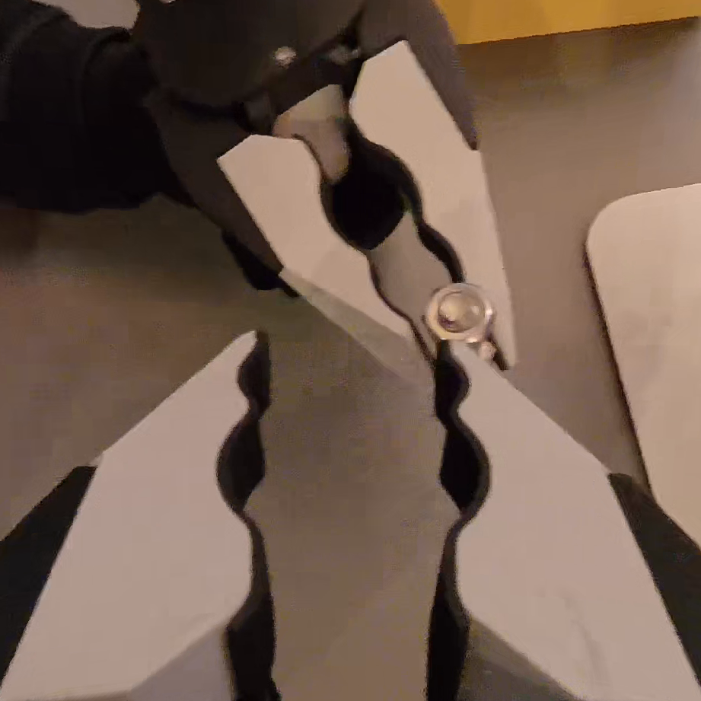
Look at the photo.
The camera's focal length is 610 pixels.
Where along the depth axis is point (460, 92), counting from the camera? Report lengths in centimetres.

18.9 centimetres

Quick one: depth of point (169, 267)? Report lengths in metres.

0.332 metres

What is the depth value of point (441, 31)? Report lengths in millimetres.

193 millimetres

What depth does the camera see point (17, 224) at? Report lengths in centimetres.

35.2 centimetres

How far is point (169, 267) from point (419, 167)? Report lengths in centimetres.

18.7 centimetres

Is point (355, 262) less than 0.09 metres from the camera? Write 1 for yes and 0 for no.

0

